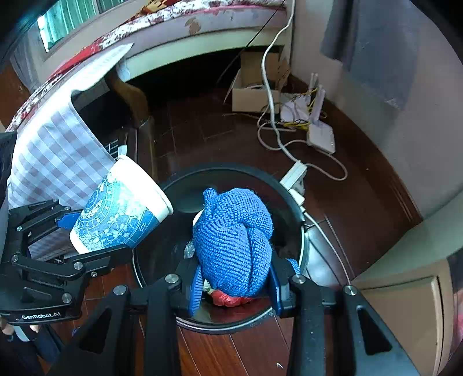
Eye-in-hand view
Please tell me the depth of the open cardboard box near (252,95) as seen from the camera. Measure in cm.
62 cm

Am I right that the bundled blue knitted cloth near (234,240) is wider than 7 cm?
no

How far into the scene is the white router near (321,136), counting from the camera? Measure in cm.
56 cm

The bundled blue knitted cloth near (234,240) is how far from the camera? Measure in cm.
8 cm

